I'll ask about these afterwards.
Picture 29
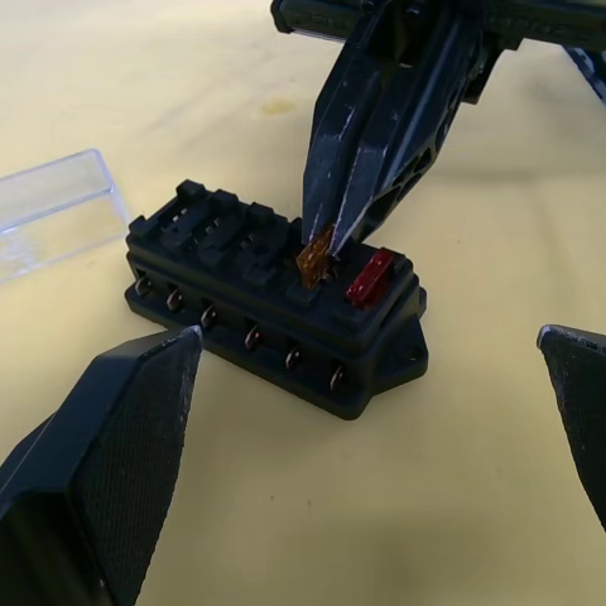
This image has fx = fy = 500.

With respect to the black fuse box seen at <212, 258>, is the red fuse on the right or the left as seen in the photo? right
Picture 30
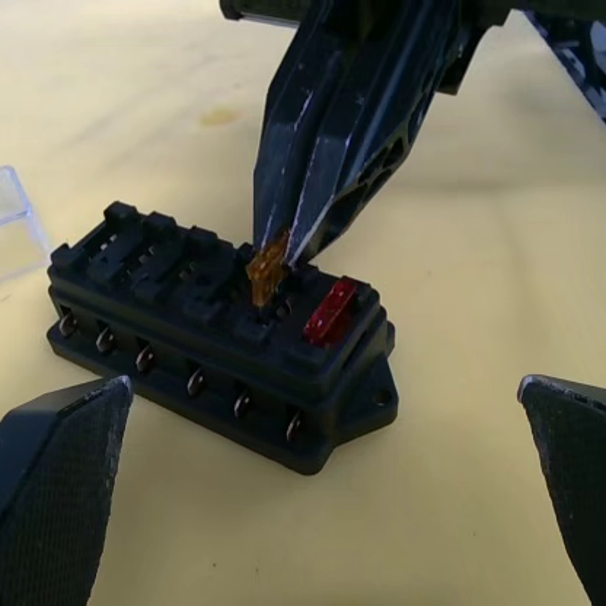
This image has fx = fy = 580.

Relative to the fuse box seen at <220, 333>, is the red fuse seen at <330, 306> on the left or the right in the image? right
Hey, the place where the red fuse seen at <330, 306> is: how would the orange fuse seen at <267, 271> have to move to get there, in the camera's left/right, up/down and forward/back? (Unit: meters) 0.015 right, 0.008 down and 0.005 forward
